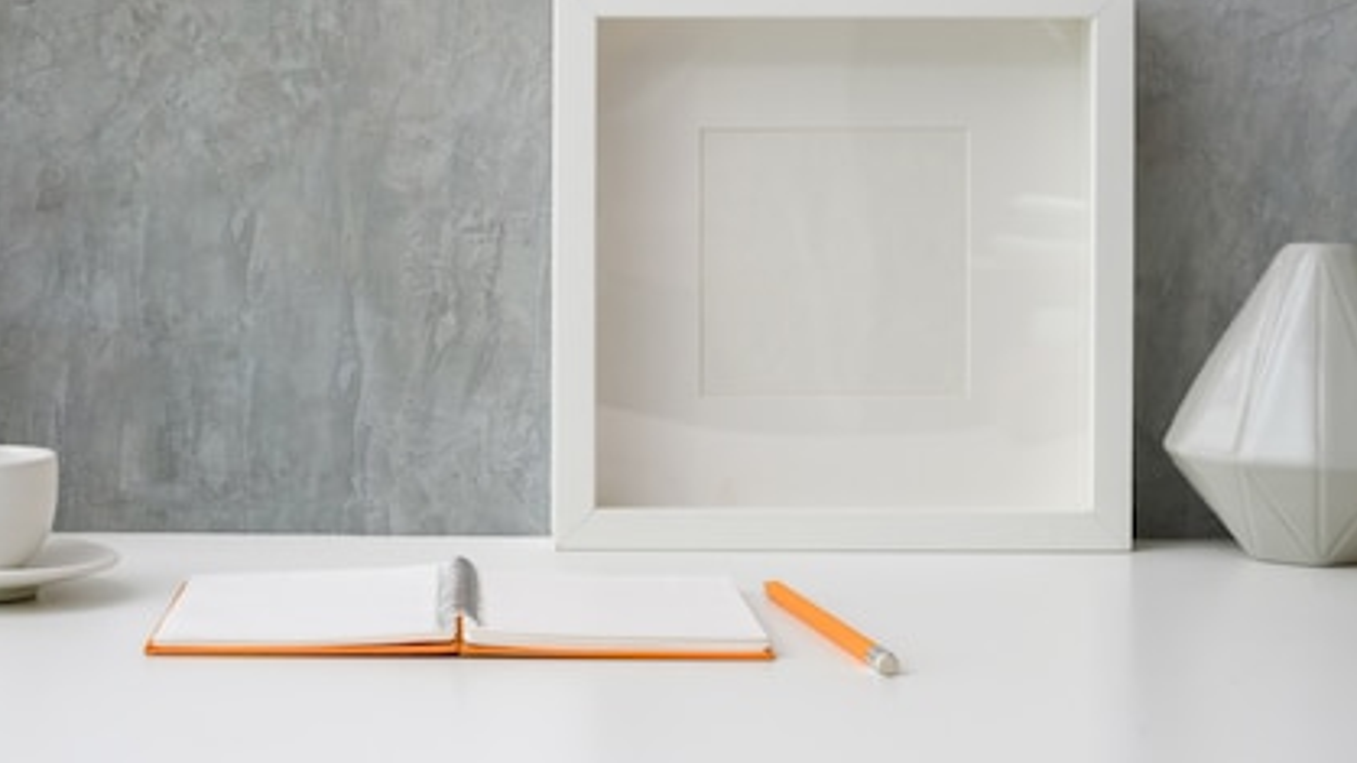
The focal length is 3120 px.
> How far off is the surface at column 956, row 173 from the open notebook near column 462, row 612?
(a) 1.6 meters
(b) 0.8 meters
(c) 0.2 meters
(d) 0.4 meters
(d) 0.4 meters
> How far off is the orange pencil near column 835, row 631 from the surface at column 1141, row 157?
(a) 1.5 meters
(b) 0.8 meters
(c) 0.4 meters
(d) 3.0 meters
(c) 0.4 meters
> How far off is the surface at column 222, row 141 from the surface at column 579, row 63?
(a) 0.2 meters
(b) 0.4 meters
(a) 0.2 meters
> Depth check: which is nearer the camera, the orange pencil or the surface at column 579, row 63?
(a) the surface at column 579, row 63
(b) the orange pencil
(b) the orange pencil
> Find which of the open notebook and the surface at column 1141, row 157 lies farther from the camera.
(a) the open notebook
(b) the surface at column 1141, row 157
(b) the surface at column 1141, row 157
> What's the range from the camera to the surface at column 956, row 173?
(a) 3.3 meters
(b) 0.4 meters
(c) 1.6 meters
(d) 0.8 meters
(c) 1.6 meters
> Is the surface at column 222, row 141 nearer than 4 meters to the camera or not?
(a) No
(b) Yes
(b) Yes
